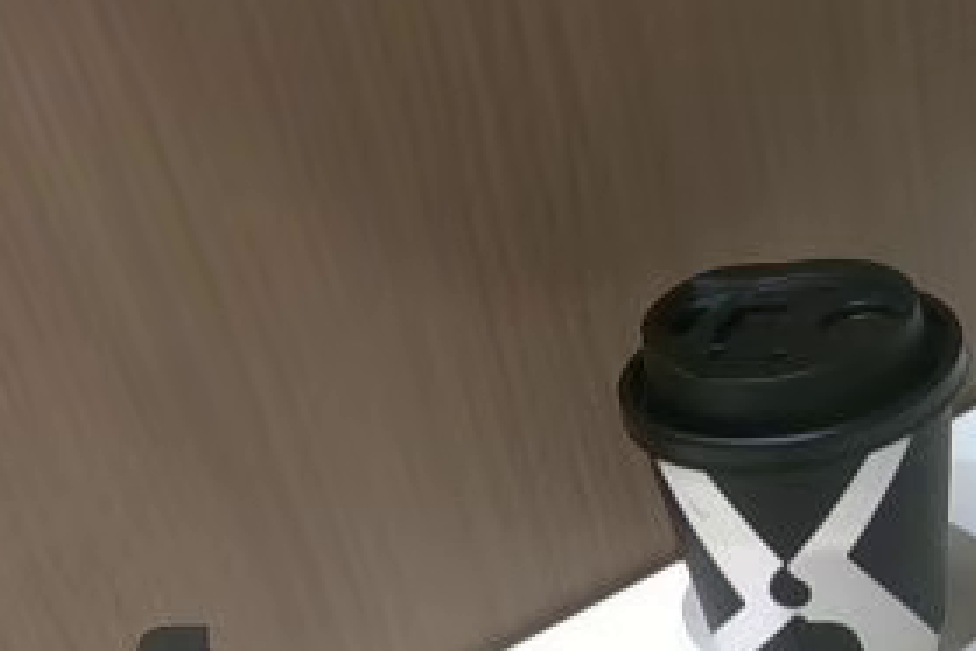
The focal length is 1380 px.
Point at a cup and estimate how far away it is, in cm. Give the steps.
Position in the image: (788, 390)
Edge pixels: (652, 457), (945, 484)
Size in pixels = √((945 − 652)² + (484 − 457)²) = 294 px
True size ≈ 7.5 cm
Depth = focal length × true size ÷ size in pixels = 1380 × 7.5 ÷ 294 = 35.2 cm
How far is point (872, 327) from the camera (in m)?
0.343
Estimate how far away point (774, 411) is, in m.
0.334
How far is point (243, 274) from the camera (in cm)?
37.5
